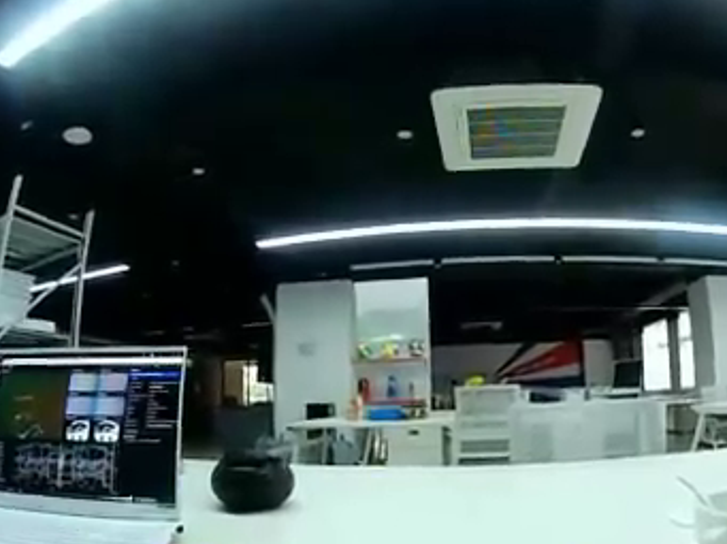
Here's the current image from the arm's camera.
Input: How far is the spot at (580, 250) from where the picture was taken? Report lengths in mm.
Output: 4782 millimeters from the camera.
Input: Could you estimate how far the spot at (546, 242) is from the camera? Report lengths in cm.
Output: 462.3 centimeters, roughly.
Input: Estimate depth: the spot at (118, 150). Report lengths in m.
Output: Maybe 2.781 meters.
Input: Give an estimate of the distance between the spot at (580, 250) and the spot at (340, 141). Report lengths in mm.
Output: Somewhere around 3274 millimeters.
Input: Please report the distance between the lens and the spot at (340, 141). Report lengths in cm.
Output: Maybe 292.9 centimeters.
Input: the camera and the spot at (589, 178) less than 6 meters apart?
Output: yes
